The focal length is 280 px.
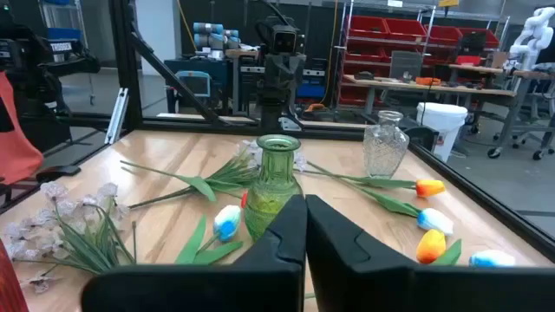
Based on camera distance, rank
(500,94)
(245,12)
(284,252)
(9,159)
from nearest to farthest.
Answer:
(284,252), (9,159), (500,94), (245,12)

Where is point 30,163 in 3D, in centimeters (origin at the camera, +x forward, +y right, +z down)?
(220.3, -197.4, 4.8)

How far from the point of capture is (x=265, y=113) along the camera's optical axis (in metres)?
0.730

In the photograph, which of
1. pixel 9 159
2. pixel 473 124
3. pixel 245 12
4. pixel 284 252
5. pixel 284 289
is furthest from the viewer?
pixel 245 12

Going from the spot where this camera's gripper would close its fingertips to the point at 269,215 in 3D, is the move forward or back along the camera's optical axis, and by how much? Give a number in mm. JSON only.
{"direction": "forward", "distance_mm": 205}

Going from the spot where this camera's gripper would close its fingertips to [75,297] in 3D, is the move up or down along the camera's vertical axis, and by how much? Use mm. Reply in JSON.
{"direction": "down", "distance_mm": 114}

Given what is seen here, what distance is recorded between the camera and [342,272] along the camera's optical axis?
2.45 inches

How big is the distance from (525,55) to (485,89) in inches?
17.45

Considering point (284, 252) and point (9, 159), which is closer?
point (284, 252)

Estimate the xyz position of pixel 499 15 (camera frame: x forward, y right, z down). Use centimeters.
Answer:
(423.6, 338.2, -217.6)

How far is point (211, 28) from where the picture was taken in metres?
2.572

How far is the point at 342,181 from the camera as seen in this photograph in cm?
52.8

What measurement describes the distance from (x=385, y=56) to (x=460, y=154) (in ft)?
5.378

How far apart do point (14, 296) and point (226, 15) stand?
15.646 ft

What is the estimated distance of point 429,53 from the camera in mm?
4000

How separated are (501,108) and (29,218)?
459.1 cm

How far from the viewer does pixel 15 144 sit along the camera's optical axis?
2.116 m

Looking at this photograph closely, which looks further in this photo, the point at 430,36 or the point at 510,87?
the point at 430,36

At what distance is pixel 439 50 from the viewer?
3979mm

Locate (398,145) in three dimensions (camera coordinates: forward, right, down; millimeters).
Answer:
(506, 217, -22)

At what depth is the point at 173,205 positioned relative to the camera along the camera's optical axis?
41.8 cm

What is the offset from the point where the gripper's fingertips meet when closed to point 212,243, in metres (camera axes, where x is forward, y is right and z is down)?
(0.227, -0.091, 0.085)

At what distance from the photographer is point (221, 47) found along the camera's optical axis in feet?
8.669

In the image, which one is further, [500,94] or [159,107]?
[159,107]

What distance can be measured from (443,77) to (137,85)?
4202mm

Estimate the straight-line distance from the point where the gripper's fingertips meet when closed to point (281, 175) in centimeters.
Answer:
20.4

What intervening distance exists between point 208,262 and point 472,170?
325.2 cm
